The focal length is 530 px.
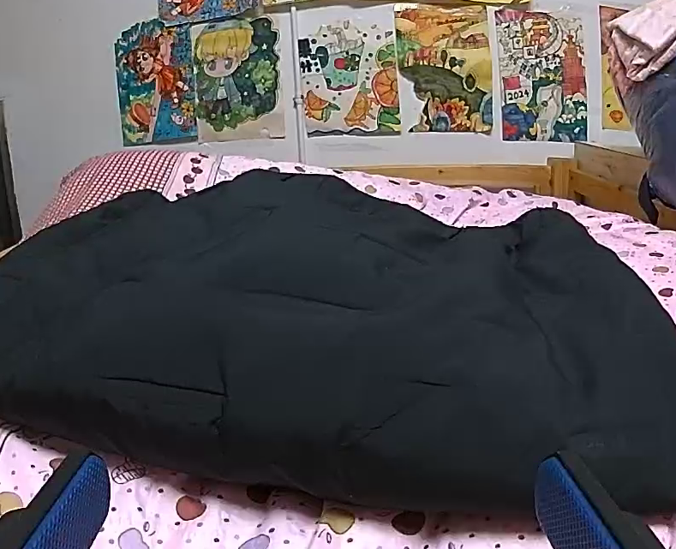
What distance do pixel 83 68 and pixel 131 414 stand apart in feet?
4.810

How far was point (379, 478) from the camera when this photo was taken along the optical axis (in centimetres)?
23.3

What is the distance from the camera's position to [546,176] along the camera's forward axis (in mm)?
1282

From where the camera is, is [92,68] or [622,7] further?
[92,68]

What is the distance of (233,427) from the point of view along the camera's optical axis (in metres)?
0.243

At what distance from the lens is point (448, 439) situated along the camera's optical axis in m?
0.229

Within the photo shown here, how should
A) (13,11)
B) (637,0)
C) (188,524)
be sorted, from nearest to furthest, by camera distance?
(188,524)
(637,0)
(13,11)

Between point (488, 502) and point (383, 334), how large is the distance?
3.82 inches

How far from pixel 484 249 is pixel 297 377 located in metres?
0.182

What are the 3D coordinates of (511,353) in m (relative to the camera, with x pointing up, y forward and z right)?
(-0.039, 0.259, 0.089)

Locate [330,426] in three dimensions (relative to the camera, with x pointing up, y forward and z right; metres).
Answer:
(-0.070, 0.237, -0.003)

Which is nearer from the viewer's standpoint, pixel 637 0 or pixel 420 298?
pixel 420 298

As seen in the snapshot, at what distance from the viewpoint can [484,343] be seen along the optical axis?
0.859 ft

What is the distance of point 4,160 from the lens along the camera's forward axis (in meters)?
1.480

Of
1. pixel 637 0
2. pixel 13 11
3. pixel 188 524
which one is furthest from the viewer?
pixel 13 11

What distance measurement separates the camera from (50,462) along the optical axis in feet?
0.881

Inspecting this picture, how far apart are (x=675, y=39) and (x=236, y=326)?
2.372 ft

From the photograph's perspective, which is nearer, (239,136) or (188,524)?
(188,524)

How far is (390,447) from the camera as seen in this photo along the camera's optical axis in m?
0.231

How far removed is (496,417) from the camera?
9.13 inches

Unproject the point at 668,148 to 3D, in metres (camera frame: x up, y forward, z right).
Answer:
(0.183, 0.622, 0.462)

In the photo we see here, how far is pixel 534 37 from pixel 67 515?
1.446 m

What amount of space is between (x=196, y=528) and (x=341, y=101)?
1235 millimetres
